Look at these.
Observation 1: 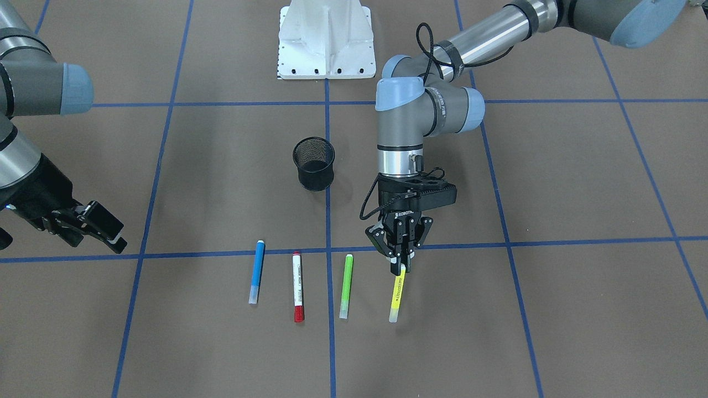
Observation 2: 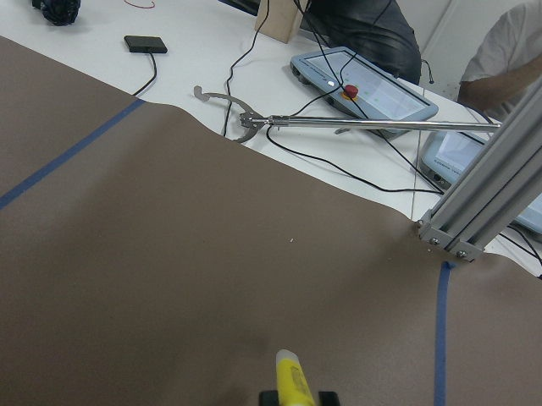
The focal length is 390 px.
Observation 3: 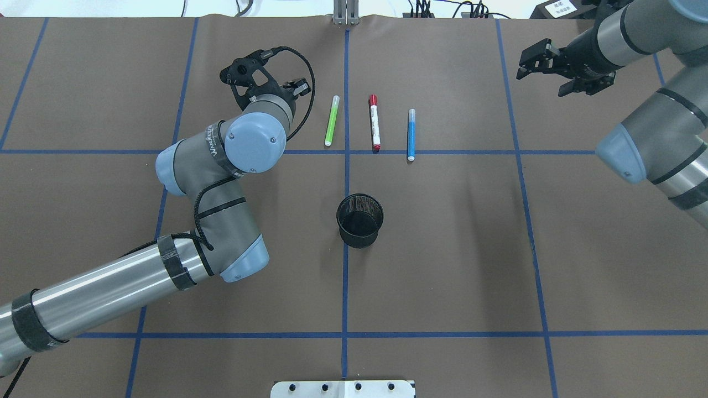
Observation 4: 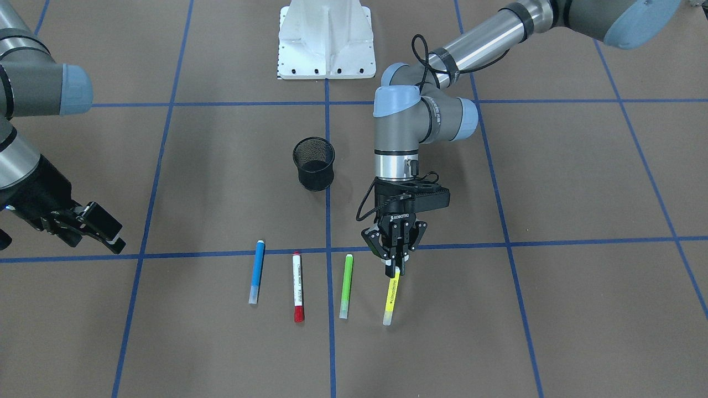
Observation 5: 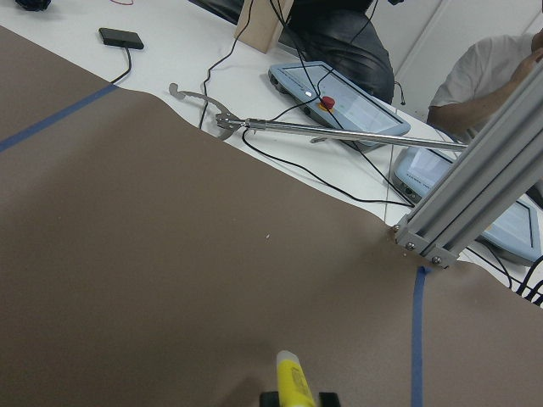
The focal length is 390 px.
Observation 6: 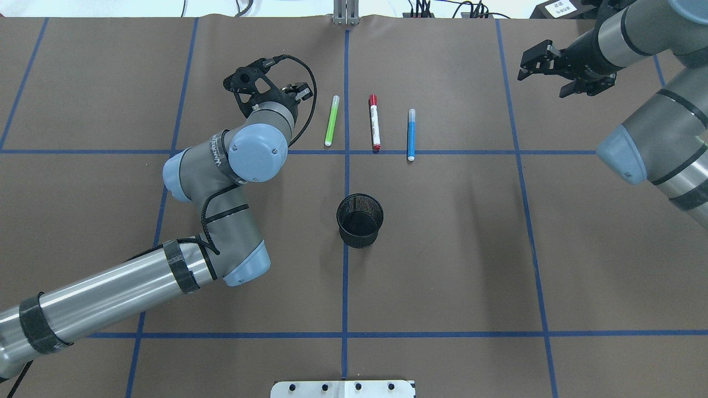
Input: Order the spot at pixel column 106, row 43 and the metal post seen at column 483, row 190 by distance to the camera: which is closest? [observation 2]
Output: the metal post seen at column 483, row 190
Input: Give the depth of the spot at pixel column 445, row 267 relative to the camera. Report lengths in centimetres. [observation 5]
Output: approx. 43.6 centimeters
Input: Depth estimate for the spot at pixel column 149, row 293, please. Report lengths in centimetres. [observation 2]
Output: approx. 31.1 centimeters
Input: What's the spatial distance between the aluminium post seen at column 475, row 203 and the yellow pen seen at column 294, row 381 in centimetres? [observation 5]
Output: approx. 28.9 centimeters
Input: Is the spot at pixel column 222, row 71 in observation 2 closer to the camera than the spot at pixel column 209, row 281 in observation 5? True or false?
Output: false
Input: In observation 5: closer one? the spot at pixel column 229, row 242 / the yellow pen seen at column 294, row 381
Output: the yellow pen seen at column 294, row 381
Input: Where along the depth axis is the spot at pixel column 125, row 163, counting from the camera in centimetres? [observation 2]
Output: approx. 40.2 centimeters
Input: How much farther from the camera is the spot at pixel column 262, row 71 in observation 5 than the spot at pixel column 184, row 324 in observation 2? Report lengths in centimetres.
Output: 61.1 centimeters
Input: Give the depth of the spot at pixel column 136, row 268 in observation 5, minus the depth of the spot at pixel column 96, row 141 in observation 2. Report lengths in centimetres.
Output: -11.4 centimeters
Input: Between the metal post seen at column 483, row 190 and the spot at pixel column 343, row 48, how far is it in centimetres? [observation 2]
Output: approx. 72.0 centimeters
